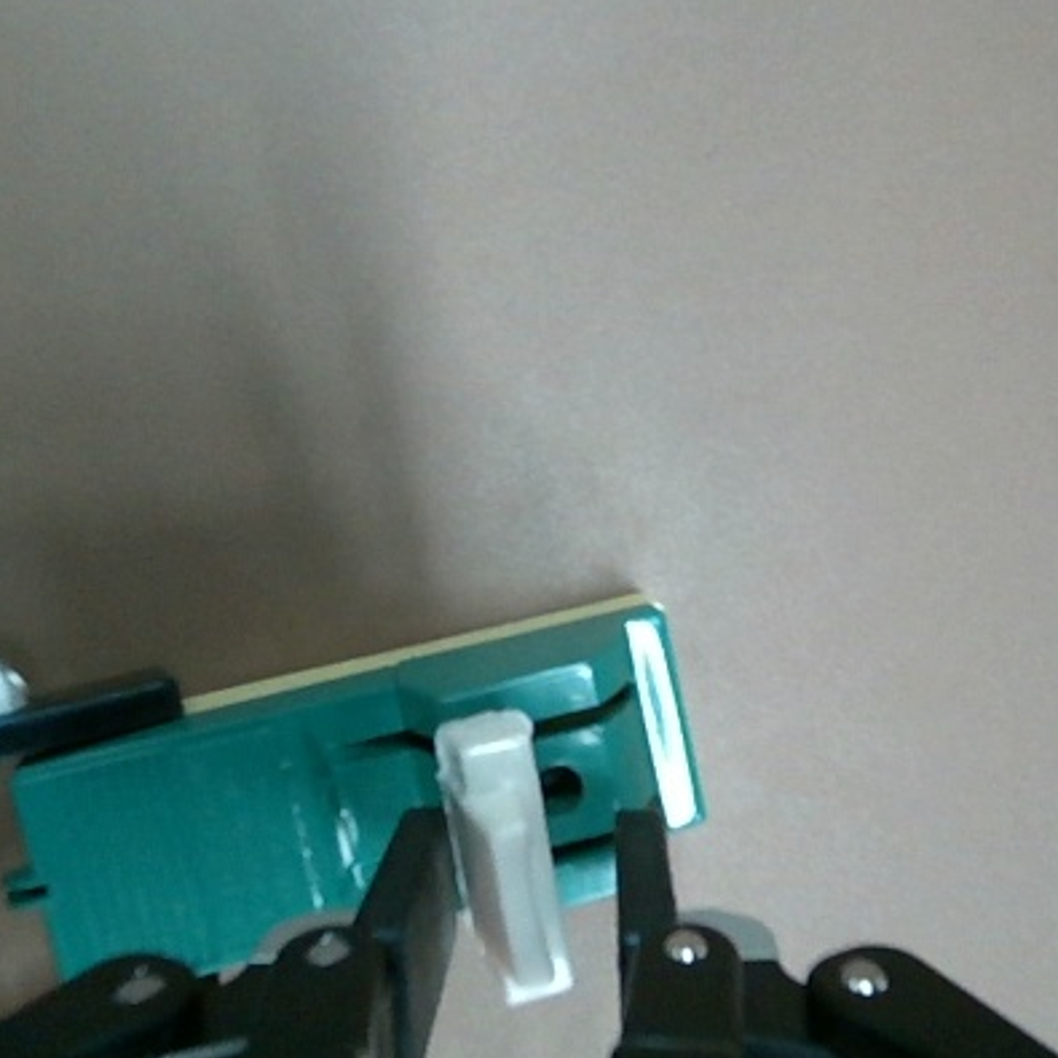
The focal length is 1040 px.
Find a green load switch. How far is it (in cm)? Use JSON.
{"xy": [226, 823], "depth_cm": 17.9}
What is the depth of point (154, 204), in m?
0.204
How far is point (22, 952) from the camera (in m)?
0.202
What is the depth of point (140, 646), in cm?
20.4
